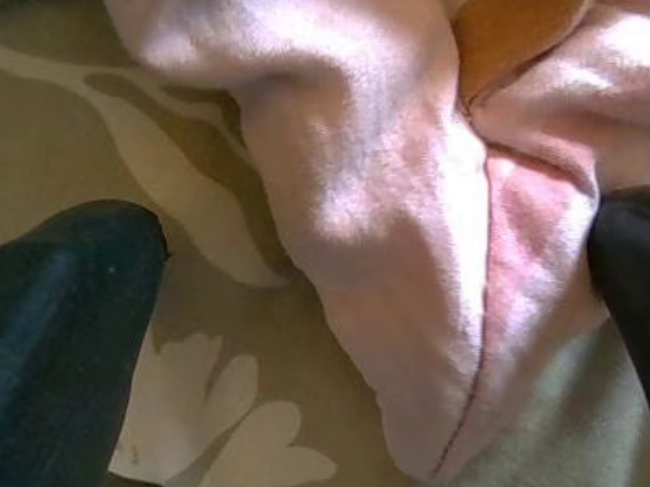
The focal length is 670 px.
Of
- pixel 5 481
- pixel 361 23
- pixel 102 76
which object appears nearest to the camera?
pixel 5 481

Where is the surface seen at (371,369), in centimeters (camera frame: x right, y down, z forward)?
(0.7, 2.1, 10.7)

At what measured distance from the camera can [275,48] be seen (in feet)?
0.27

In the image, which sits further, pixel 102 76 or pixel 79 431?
pixel 102 76

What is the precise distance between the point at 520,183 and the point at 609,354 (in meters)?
0.04

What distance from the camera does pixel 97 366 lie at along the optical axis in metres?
0.08

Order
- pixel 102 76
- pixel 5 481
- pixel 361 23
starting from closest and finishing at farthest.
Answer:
pixel 5 481
pixel 361 23
pixel 102 76

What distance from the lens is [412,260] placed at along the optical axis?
0.301 feet

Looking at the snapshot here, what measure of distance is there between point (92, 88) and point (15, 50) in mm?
13

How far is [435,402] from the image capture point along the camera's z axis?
103 mm

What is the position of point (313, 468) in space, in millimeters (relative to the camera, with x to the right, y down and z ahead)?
(-3, 46, 133)

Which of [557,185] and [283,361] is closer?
[557,185]

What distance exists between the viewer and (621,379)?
0.11 metres

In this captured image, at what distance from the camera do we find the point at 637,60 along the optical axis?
91 mm

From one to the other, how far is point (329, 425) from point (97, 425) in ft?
0.19

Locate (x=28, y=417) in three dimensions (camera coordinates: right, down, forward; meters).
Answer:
(-0.027, 0.016, 0.062)

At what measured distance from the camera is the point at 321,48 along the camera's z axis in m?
0.08

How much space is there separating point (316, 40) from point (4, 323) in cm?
4.8

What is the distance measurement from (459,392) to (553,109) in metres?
0.04

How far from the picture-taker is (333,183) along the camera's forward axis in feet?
0.29

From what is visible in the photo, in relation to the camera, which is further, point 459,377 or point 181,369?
point 181,369

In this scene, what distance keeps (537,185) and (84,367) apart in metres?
0.07

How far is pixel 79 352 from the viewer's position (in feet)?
0.23
